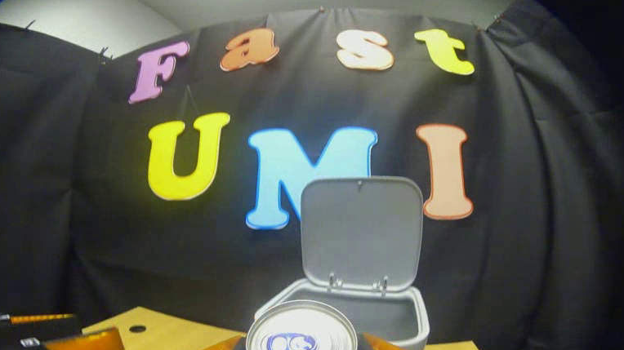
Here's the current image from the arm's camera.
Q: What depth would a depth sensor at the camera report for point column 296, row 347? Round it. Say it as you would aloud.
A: Four inches
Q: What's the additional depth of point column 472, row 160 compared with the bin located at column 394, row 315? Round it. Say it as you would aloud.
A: Twelve inches
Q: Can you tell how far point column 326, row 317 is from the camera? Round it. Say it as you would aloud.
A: Five inches
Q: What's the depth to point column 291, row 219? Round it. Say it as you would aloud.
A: Twenty-six inches
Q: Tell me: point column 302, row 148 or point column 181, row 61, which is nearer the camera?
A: Point column 302, row 148
